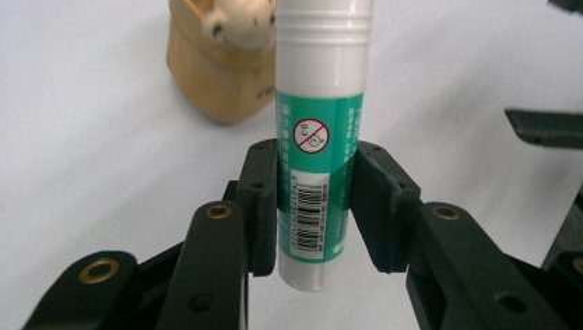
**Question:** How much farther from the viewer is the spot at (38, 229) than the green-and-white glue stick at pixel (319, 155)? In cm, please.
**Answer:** about 6.8 cm

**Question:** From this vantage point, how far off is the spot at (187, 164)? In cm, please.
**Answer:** about 18.7 cm

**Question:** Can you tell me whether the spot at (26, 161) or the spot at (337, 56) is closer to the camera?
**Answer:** the spot at (337, 56)

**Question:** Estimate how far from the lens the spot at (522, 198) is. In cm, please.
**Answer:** about 24.4 cm

